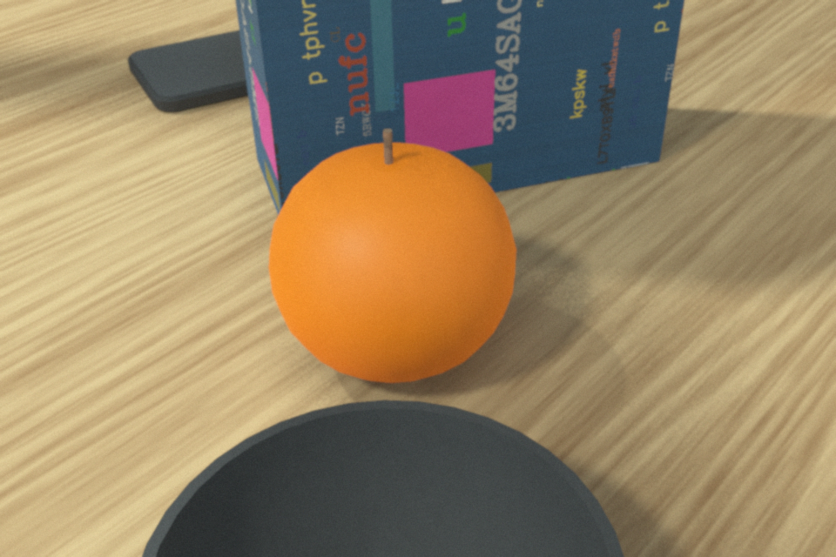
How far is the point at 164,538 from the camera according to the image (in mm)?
201

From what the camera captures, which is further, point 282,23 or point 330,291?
point 282,23

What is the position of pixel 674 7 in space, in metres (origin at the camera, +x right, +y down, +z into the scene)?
(0.099, -0.105, 0.360)

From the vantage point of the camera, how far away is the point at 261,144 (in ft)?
1.24

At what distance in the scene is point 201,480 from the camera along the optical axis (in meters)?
0.21

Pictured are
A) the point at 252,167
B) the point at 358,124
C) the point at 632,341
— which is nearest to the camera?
the point at 632,341

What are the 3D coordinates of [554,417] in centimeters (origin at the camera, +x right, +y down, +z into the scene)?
(4.1, 4.2, 28.0)

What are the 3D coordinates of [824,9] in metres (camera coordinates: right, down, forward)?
(0.238, -0.158, 0.543)

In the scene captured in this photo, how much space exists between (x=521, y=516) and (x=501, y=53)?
187mm

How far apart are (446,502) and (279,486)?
1.66 inches

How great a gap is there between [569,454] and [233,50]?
1.027ft

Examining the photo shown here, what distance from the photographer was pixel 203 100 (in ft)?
1.48

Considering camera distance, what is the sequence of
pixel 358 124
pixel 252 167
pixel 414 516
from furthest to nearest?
pixel 252 167
pixel 358 124
pixel 414 516

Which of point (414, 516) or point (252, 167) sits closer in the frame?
point (414, 516)

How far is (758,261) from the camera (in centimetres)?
34.3

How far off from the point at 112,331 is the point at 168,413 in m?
0.05

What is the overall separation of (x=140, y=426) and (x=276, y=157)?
0.11 meters

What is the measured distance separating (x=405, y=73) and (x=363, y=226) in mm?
108

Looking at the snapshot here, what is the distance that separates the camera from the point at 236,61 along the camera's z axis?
477 millimetres

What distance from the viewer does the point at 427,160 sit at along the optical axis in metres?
0.27

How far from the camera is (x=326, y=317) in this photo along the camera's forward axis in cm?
25.7

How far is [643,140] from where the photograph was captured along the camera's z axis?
0.39 metres
